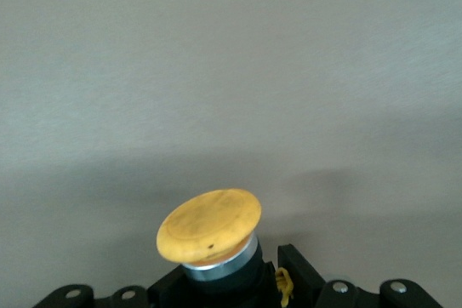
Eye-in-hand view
### Tell me if the button would slide into a 23 mm opening without touching the sides. Reply YES or NO.
NO

